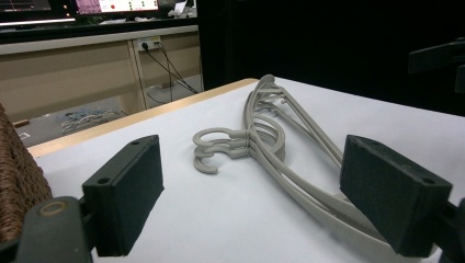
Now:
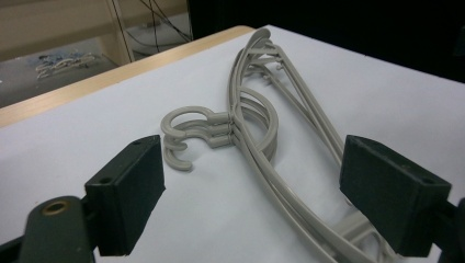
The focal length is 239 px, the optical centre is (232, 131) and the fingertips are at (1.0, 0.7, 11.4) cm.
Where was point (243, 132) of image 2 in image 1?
[258, 142]
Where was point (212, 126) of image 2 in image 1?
[232, 141]
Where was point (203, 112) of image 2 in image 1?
[225, 131]
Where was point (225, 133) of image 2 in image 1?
[243, 146]
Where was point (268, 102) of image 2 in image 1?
[276, 124]
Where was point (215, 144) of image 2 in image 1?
[235, 155]
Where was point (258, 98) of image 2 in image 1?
[268, 121]
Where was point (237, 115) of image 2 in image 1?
[252, 131]
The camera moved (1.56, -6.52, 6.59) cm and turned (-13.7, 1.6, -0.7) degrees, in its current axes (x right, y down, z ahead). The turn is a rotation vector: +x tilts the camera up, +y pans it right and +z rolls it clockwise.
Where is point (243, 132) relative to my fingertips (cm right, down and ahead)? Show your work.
Same point in image 1: (258, 142)
Lens distortion: small
Corrected for the turn = (258, 142) rotated by (13.7, -1.6, 0.7) degrees = (252, 85)
Disparity in y = 85 - 132 = -47 px
Pixels from centre = 85 - 131 = -46 px
Depth = (focal length * move down - pixels from centre * move ahead) / disparity = (239 * (-6.52) - (-46) * 6.59) / (-47) = (-1558.28 - (-303.14)) / (-47) = -1255.14 / (-47) = 26.7 cm
Right of the camera = (x - centre x) * depth / focal length = (243 - 232) * 26.7 / 239 = 1.2 cm
Down from the camera = (y - centre y) * depth / focal length = (132 - 131) * 26.7 / 239 = 0.1 cm
From the fingertips = (right, down, depth) - fingertips = (1.2, 0.1, 26.7) - (1.0, 0.7, 11.4) = (0.2, -0.6, 15.3) cm
Between the fingers? no
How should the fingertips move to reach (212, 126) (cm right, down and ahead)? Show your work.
Same point in image 1: (232, 141)
Lens distortion: small
Corrected for the turn = (232, 141) rotated by (13.7, -1.6, 0.7) degrees = (225, 83)
Disparity in y = 83 - 126 = -43 px
Pixels from centre = 83 - 131 = -48 px
Depth = (focal length * move down - pixels from centre * move ahead) / disparity = (239 * (-6.52) - (-48) * 6.59) / (-43) = (-1558.28 - (-316.32)) / (-43) = -1241.96 / (-43) = 28.9 cm
Right of the camera = (x - centre x) * depth / focal length = (212 - 232) * 28.9 / 239 = -2.4 cm
Down from the camera = (y - centre y) * depth / focal length = (126 - 131) * 28.9 / 239 = -0.6 cm
From the fingertips = (right, down, depth) - fingertips = (-2.4, -0.6, 28.9) - (1.0, 0.7, 11.4) = (-3.4, -1.3, 17.5) cm
Between the fingers? no
